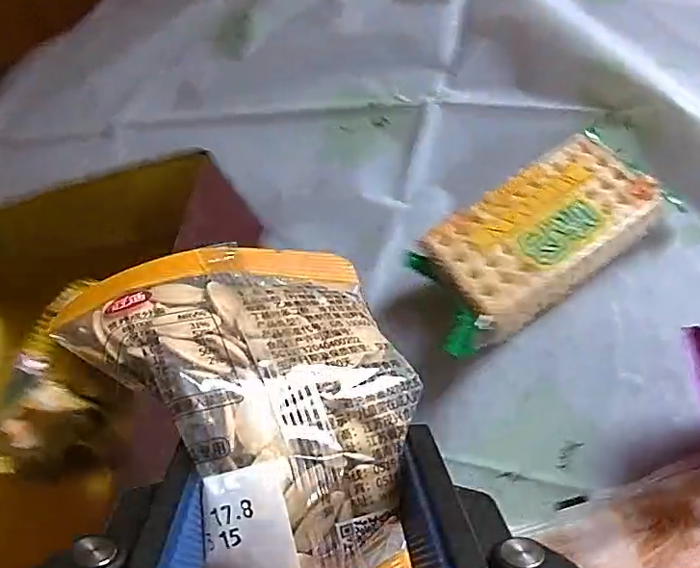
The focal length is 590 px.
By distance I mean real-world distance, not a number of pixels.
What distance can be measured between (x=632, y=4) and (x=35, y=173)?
445 mm

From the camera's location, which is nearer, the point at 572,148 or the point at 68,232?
the point at 572,148

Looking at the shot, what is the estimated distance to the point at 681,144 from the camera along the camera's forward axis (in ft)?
0.728

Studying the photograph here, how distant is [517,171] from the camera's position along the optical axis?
251mm

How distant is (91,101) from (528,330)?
40.2 centimetres

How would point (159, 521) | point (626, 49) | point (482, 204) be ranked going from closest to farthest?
point (159, 521) → point (482, 204) → point (626, 49)

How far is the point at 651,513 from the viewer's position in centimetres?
14.9

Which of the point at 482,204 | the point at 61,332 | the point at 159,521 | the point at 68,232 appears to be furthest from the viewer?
the point at 68,232

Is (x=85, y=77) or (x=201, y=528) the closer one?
(x=201, y=528)

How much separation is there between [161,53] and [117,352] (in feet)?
1.286

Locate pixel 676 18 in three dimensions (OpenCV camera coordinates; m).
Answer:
(0.190, -0.150, 0.278)

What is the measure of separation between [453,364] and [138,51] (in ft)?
1.318

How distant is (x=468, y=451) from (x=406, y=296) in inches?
2.77

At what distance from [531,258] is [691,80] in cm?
14.6

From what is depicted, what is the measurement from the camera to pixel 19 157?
448 millimetres

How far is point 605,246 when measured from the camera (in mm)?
200

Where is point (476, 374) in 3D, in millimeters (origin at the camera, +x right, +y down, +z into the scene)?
(46, 32, 209)

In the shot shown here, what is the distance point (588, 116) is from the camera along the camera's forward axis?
9.89 inches

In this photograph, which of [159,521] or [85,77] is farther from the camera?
[85,77]

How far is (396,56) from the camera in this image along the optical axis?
324 mm

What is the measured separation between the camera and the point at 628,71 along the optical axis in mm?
244

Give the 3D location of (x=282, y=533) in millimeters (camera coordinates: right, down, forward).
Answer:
(-12, 47, 103)

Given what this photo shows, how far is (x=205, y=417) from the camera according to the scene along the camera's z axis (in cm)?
10.8
